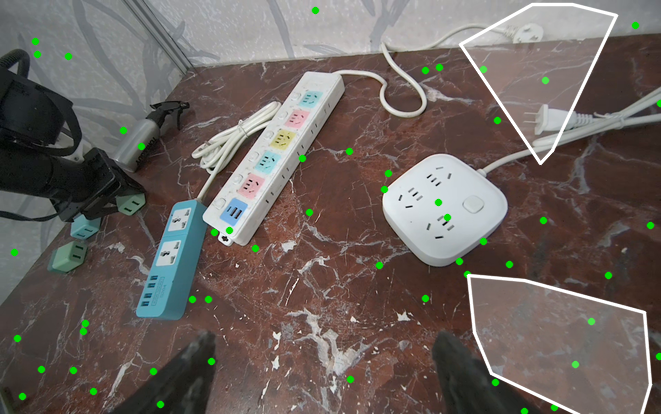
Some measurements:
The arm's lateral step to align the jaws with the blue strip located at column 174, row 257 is 200 mm to the left.
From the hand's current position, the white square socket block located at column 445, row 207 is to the right.
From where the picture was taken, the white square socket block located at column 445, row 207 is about 238 mm away.
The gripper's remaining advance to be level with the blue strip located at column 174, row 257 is 201 mm.
